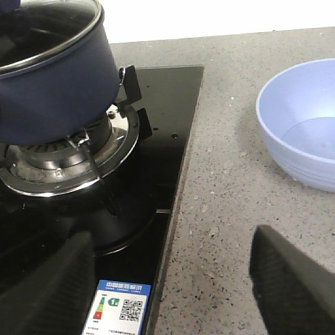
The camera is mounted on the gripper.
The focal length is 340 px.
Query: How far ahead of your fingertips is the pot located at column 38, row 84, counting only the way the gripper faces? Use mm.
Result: 196 millimeters
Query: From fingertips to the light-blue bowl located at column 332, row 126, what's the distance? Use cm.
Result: 31.6 centimeters
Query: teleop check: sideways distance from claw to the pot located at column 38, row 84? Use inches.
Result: Left 4.4 inches
